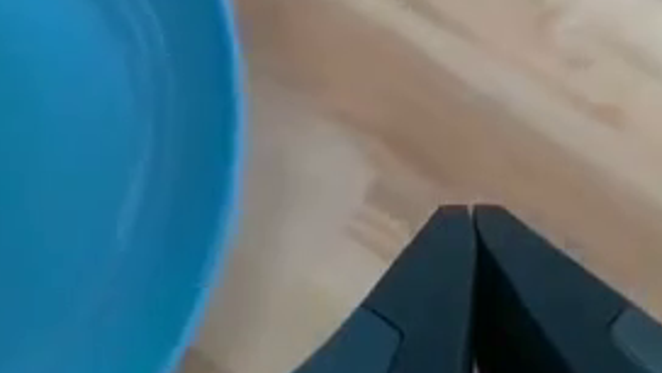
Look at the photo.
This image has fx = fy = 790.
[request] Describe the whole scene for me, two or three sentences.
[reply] A round blue dish, partly cut off by the frame, sits on the left on a light wood-grain surface. Dark gripper fingers come in from the bottom right with their tips together. The image is somewhat blurry.
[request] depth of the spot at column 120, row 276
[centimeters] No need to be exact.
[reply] 25 centimeters
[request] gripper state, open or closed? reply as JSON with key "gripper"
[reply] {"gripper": "closed"}
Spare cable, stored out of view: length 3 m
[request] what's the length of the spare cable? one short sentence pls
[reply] The spare cable is 3 m long.
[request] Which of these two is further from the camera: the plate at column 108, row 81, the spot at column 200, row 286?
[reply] the plate at column 108, row 81
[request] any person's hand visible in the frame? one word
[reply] No
